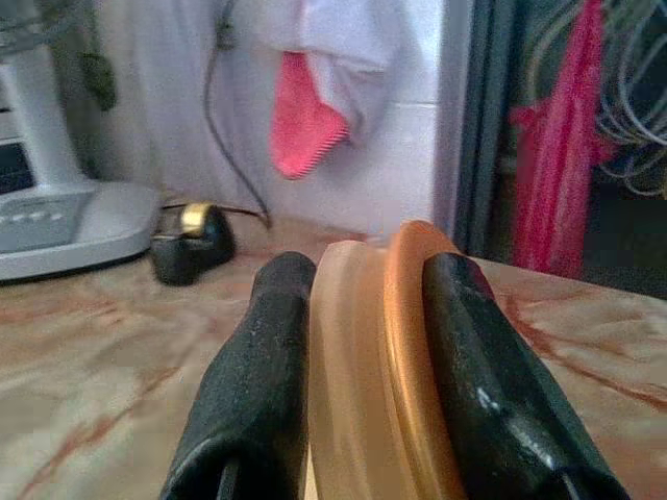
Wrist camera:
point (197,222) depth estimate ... 40 cm
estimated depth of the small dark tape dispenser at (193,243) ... 39 cm
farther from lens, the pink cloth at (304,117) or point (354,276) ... the pink cloth at (304,117)
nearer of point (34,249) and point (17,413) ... point (17,413)
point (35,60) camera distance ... 42 cm
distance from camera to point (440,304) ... 8 cm
